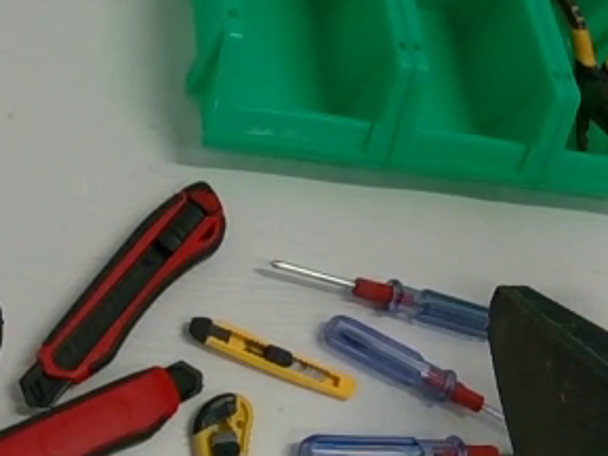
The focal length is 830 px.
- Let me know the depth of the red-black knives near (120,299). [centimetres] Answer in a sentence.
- Relative to the camera, the red-black knives near (120,299) sits at a depth of 41.5 centimetres.
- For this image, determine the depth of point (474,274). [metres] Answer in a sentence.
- In this image, the depth of point (474,274) is roughly 0.545 metres.
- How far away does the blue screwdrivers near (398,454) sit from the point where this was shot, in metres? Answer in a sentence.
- From where the picture was taken, the blue screwdrivers near (398,454) is about 0.443 metres away.
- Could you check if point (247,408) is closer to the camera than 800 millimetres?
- yes
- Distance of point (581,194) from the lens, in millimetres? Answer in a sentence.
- Point (581,194) appears at a camera distance of 599 millimetres.
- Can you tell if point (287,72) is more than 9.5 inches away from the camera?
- yes
